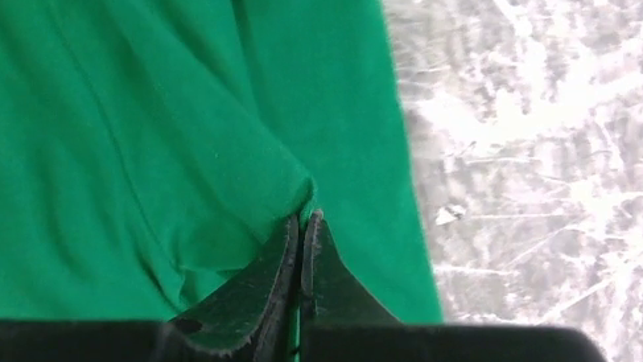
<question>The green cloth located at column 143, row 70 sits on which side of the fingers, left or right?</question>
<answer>left</answer>
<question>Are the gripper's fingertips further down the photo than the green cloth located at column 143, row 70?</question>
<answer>yes</answer>
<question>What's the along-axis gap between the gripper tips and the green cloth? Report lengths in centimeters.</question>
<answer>5.3cm</answer>
